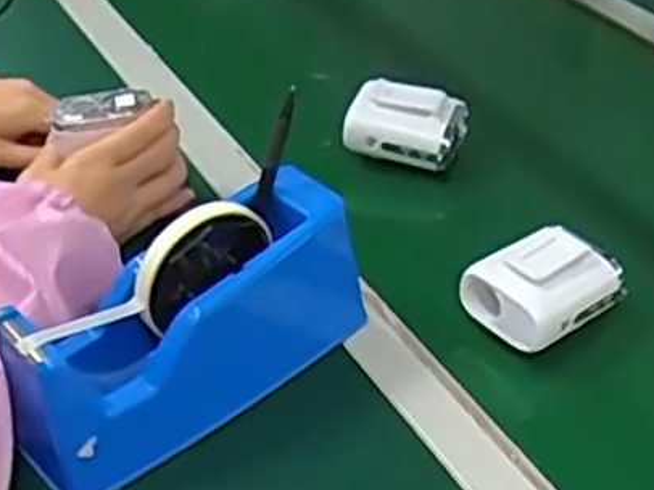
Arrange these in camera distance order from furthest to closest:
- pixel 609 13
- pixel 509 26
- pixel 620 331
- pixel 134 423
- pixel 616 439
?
pixel 509 26, pixel 609 13, pixel 620 331, pixel 616 439, pixel 134 423

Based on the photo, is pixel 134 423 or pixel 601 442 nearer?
pixel 134 423

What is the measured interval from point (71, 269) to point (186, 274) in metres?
0.08

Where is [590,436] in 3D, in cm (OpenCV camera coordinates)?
(16.0, 11.6, 58.7)

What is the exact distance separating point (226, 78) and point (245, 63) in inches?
1.61

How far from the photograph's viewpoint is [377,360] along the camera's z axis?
588mm

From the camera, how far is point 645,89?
3.351ft

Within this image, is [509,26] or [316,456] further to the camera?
[509,26]

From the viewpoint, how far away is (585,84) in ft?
3.61

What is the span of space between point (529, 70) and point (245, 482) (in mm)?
778

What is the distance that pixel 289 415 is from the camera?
570 millimetres

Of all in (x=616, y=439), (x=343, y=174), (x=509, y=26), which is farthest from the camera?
(x=509, y=26)

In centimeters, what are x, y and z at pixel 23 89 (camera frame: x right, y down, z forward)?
(-22.8, -11.7, 76.0)

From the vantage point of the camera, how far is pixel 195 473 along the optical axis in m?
0.54

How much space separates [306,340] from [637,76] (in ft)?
2.00

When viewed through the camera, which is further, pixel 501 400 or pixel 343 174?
pixel 343 174

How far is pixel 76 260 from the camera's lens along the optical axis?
1.899 feet

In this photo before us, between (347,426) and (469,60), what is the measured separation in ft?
2.63

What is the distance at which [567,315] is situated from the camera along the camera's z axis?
579mm

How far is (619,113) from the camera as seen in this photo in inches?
42.16

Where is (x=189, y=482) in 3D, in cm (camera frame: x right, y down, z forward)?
(-7.4, 12.8, 53.9)

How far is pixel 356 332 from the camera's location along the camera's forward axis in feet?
1.99

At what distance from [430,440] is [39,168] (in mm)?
319
